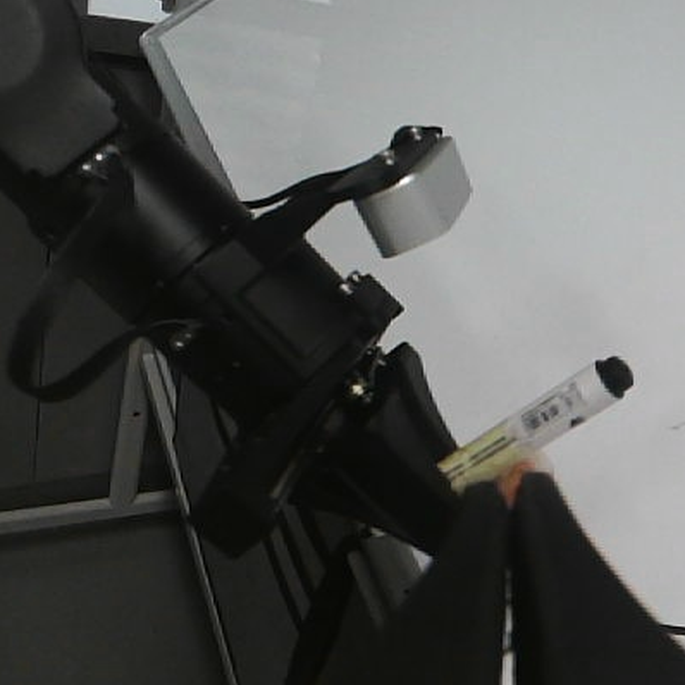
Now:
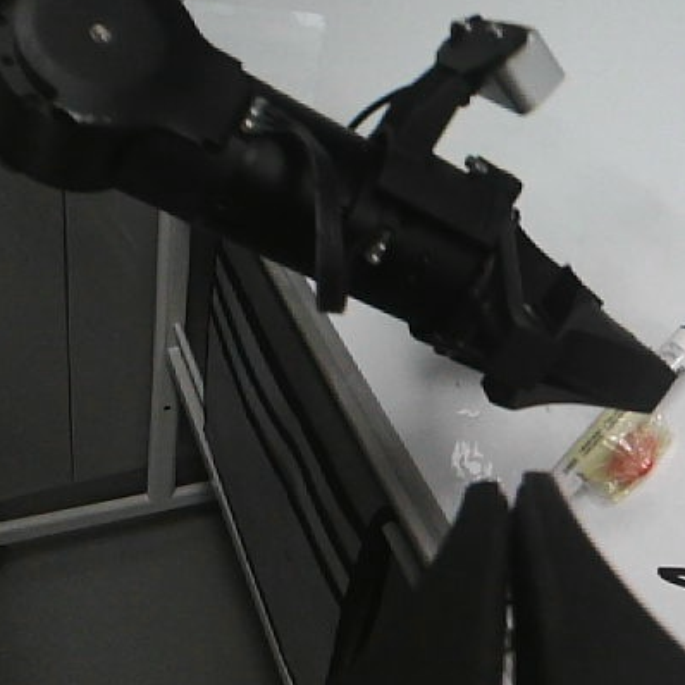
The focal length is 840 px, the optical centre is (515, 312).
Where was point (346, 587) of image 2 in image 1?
[306, 613]
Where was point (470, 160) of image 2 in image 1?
moved
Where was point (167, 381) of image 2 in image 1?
[139, 388]
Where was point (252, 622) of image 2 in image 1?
[204, 635]
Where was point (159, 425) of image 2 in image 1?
[126, 431]
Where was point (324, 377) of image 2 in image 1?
hidden
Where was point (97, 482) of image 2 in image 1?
[57, 483]
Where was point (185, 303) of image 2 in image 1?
hidden
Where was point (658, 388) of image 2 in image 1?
moved
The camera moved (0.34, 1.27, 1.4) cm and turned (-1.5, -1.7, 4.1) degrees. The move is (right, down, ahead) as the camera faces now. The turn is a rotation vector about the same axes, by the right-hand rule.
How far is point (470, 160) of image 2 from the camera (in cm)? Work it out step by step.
Match in image 1: it moved, so can't triangulate
Estimated depth ≈ 32.5 cm
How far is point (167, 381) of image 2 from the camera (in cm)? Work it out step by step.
Match in image 1: (139, 388)
Lens distortion: small
With the camera's turn undone = (139, 388) rotated by (1.5, 1.7, -4.1) degrees = (175, 390)
Shift in y = 390 - 381 = 9 px, too small to triangulate
Estimated depth ≈ 117.4 cm
